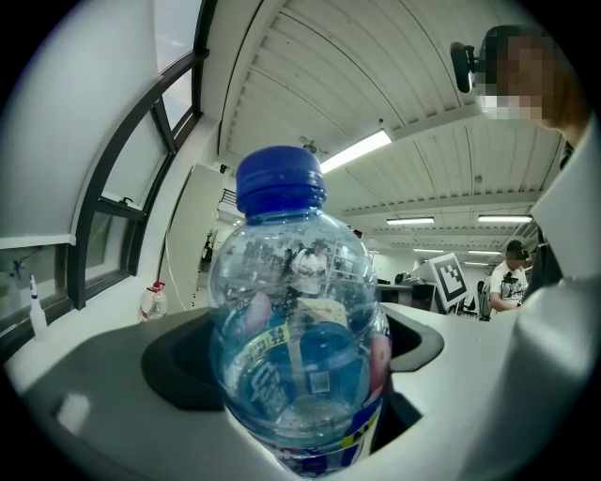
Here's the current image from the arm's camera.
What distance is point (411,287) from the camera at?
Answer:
5.3 in or so.
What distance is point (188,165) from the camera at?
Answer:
51.9 in or so.
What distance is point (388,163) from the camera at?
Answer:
77.6 in or so.
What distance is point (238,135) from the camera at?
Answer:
83.6 in or so.
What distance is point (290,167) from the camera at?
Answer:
2.7 in or so.
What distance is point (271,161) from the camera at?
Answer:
2.7 in or so.
